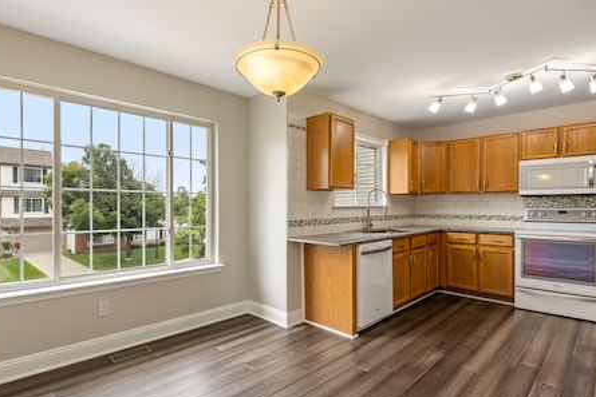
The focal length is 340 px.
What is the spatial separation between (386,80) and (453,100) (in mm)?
1206

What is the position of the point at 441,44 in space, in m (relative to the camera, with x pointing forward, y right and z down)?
(2.88, 1.13, -1.22)

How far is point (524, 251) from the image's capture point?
166 inches

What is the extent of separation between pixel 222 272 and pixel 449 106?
3520mm

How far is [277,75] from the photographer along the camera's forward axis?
1.60 metres

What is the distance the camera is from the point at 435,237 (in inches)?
197

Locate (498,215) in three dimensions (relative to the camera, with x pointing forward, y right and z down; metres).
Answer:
(5.06, 2.88, 0.27)

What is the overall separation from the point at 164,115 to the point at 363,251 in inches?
94.9

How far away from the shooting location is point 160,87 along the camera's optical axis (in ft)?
10.9

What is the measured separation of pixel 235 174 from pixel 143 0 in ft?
6.58

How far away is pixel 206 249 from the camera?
148 inches

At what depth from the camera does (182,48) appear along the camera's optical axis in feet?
9.35

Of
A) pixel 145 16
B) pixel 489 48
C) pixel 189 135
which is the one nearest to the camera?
pixel 145 16

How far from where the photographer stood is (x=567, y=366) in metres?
2.72

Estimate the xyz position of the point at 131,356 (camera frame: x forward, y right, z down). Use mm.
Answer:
(2762, -1411, 1340)

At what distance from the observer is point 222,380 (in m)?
2.41

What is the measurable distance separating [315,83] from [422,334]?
2.77 metres

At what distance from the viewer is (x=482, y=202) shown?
17.1ft

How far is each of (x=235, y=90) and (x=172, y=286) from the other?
220cm

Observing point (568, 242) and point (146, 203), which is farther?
point (568, 242)

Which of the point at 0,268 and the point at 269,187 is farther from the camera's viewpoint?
the point at 269,187

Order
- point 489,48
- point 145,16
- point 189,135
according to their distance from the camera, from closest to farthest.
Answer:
1. point 145,16
2. point 489,48
3. point 189,135

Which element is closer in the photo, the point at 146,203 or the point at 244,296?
the point at 146,203
